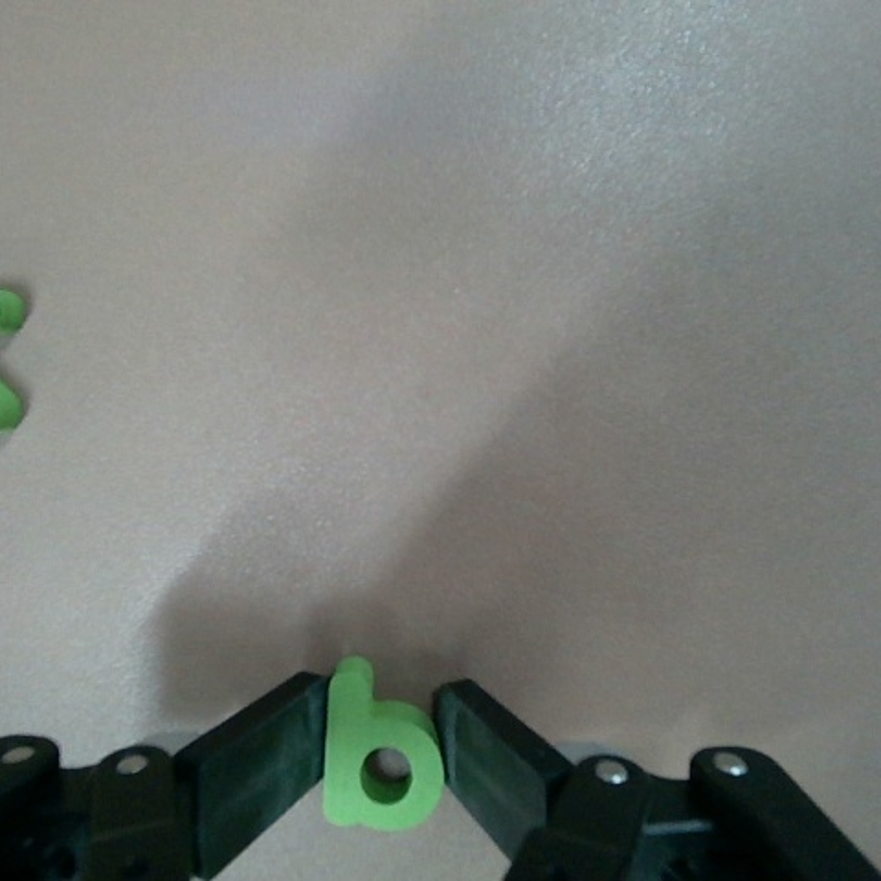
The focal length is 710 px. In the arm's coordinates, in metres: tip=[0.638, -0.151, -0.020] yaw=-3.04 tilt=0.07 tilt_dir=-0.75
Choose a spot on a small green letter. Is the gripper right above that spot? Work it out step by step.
Small green letter: pixel (377, 780)
Spot straight below the gripper: (387, 717)
Offset right in the picture ≈ -0.001 m
Offset up in the picture ≈ -0.006 m
Picture right, in the arm's axes = (cos(yaw), sin(yaw)) = (cos(-3.04), sin(-3.04)) = (-0.995, -0.101)
Picture up, in the arm's axes = (-sin(yaw), cos(yaw)) = (0.101, -0.995)
Move = offset right * picture right + offset up * picture up = -0.001 * (-0.995, -0.101) + (-0.006) * (0.101, -0.995) = (0.000, 0.006) m
New position = tip + move = (0.638, -0.151) + (0.000, 0.006) = (0.638, -0.145) m
Distance to move = sqrt(0.000^2 + 0.006^2) = 0.006 m
Lined up (within 0.02 m)? 0.006 < 0.02, so yes
